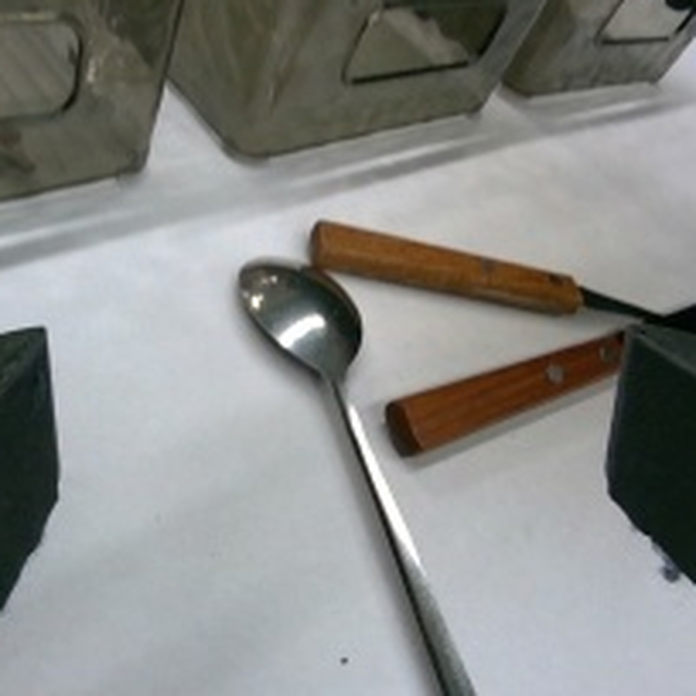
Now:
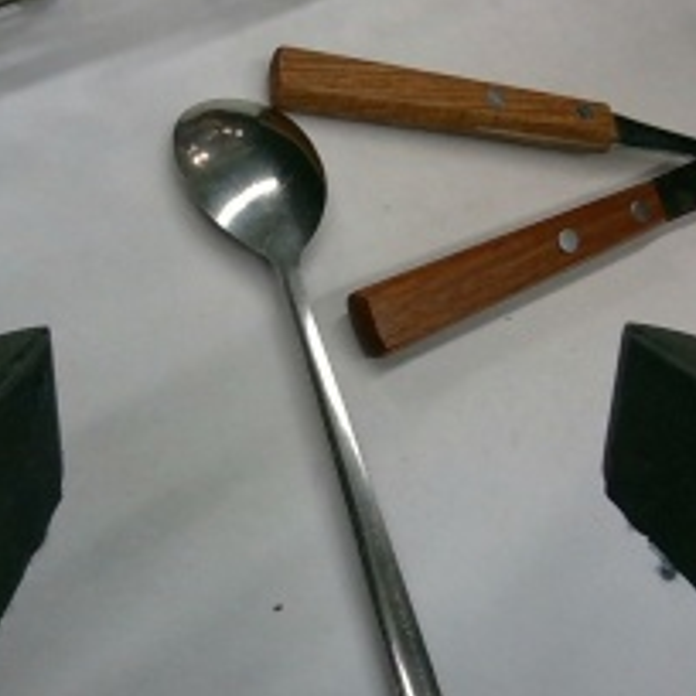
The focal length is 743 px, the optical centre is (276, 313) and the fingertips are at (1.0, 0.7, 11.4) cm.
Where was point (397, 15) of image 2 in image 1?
[402, 208]
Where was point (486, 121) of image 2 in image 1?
[481, 282]
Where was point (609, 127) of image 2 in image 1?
[575, 293]
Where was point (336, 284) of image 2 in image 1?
[373, 400]
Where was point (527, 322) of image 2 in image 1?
[528, 439]
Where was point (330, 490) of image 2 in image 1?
[383, 562]
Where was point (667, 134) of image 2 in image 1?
[619, 304]
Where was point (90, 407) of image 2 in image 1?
[177, 481]
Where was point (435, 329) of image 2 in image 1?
[456, 435]
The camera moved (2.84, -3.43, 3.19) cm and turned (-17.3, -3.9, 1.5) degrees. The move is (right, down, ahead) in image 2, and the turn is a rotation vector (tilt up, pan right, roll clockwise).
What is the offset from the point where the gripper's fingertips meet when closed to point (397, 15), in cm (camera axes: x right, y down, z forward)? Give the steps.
Match in image 1: (402, 208)
Lens distortion: small
Without the rotation = (402, 208) rotated by (17.3, 3.9, -1.5) degrees = (464, -47)
Shift in x = 464 - 397 = 67 px
Pixels from centre = 464 - 276 = 188 px
Depth = (focal length × move right - pixels from centre × move ahead) / shift = (743 × 2.84 - 188 × 3.19) / 67 = (2110.12 - 599.72) / 67 = 1510.4 / 67 = 22.5 cm
Right of the camera = (x - centre x) × depth / focal length = (397 - 276) × 22.5 / 743 = 3.7 cm
Down from the camera = (y - centre y) × depth / focal length = (15 - 313) × 22.5 / 743 = -9.0 cm
From the fingertips = (right, down, depth) - fingertips = (3.7, -9.0, 22.5) - (1.0, 0.7, 11.4) = (2.7, -9.7, 11.1) cm
Would the fingertips close on that exact spot? no
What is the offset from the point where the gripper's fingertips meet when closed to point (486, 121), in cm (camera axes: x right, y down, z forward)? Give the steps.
Match in image 1: (481, 282)
Lens distortion: small
Without the rotation = (481, 282) rotated by (17.3, 3.9, -1.5) degrees = (548, 37)
Shift in y = 37 - 121 = -84 px
Pixels from centre = 37 - 313 = -276 px
Depth = (focal length × move down - pixels from centre × move ahead) / shift = (743 × (-3.43) - (-276) × 3.19) / (-84) = (-2548.49 - (-880.44)) / (-84) = -1668.05 / (-84) = 19.9 cm
Right of the camera = (x - centre x) × depth / focal length = (486 - 276) × 19.9 / 743 = 5.6 cm
Down from the camera = (y - centre y) × depth / focal length = (121 - 313) × 19.9 / 743 = -5.1 cm
From the fingertips = (right, down, depth) - fingertips = (5.6, -5.1, 19.9) - (1.0, 0.7, 11.4) = (4.6, -5.8, 8.5) cm
Would the fingertips close on that exact spot? no
